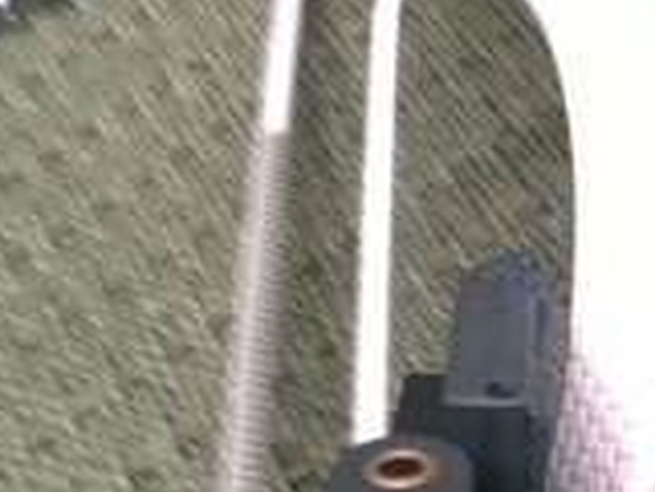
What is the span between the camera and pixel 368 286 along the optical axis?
0.715 ft

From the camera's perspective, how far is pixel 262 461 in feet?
0.69

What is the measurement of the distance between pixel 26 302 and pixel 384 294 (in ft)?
0.32

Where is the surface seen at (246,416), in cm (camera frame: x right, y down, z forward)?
(-1.8, 4.0, 21.4)

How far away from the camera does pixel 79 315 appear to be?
24.3cm

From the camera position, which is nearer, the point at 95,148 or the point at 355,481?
the point at 355,481

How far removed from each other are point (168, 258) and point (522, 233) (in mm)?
92

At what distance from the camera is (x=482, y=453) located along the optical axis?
73mm

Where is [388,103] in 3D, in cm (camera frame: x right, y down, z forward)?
(1.7, -3.8, 23.9)

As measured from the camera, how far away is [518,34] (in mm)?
241

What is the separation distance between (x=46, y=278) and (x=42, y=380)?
0.093ft

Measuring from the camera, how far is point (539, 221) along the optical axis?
0.21 m

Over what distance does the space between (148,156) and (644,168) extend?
0.20 m

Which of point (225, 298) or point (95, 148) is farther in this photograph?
point (95, 148)

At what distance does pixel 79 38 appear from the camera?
286mm

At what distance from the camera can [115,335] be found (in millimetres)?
237

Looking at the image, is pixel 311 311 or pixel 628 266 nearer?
pixel 628 266

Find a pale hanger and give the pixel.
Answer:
(624,176)
